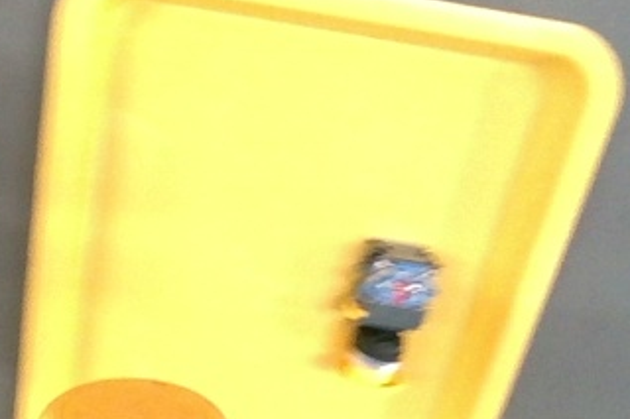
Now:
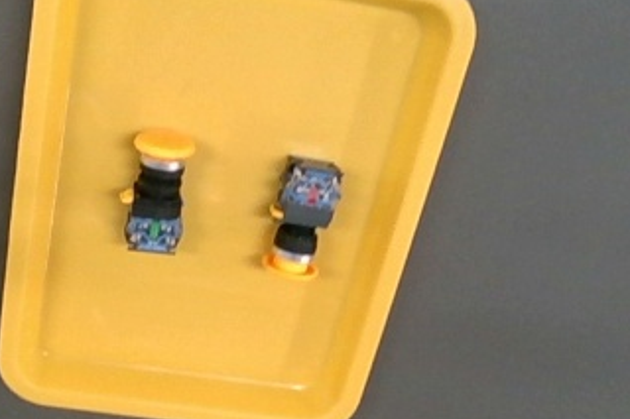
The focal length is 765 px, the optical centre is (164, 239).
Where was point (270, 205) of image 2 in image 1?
[344, 299]
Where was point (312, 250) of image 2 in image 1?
[397, 356]
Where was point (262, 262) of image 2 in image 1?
[333, 365]
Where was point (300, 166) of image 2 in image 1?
[384, 256]
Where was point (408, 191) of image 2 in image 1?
[523, 287]
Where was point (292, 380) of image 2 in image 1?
out of view
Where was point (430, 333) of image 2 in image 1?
out of view
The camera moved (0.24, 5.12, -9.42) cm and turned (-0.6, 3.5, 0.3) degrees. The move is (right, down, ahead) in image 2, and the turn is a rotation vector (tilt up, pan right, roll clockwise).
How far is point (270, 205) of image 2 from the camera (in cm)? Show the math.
Same point in image 1: (344, 299)
Lens distortion: small
With the camera's turn undone = (344, 299) rotated by (0.6, -3.5, -0.3) degrees = (295, 289)
Disparity in y = 289 - 205 = 84 px
Pixels from centre = 289 - 239 = 50 px
Depth = (focal length × move down - pixels from centre × move ahead) / disparity = (765 × 5.12 - 50 × (-9.42)) / 84 = (3916.8 - (-471)) / 84 = 4387.8 / 84 = 52.2 cm
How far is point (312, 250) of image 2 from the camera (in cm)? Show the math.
Same point in image 1: (397, 356)
Lens distortion: small
With the camera's turn undone = (397, 356) rotated by (0.6, -3.5, -0.3) degrees = (347, 345)
Disparity in y = 345 - 250 = 95 px
Pixels from centre = 345 - 239 = 106 px
Depth = (focal length × move down - pixels from centre × move ahead) / disparity = (765 × 5.12 - 106 × (-9.42)) / 95 = (3916.8 - (-998.52)) / 95 = 4915.32 / 95 = 51.7 cm
